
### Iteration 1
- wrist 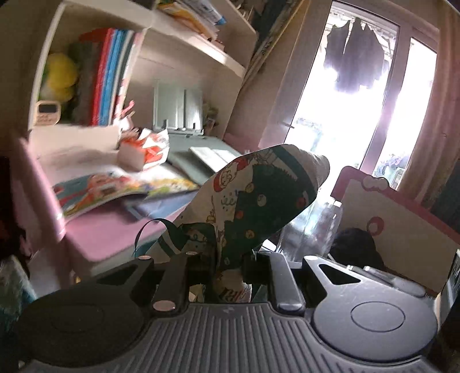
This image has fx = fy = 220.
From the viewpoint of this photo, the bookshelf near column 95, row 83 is eighteen inches away.
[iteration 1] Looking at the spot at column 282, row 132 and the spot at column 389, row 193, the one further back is the spot at column 282, row 132.

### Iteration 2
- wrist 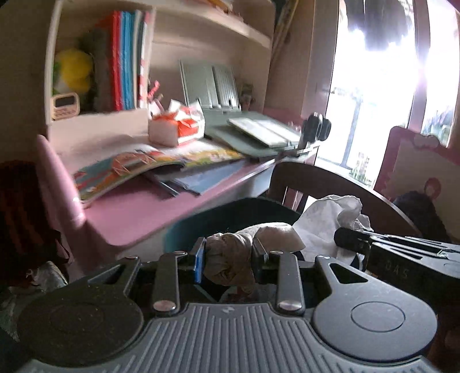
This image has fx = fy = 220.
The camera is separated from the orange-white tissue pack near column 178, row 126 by eighteen inches.
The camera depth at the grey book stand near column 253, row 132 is twenty-four inches.
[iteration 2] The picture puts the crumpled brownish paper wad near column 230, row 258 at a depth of five inches.
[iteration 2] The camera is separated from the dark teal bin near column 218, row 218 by thirteen inches.
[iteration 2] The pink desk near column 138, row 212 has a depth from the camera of eleven inches.
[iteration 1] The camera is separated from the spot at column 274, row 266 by three inches.
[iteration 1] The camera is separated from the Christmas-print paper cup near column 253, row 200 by four inches.
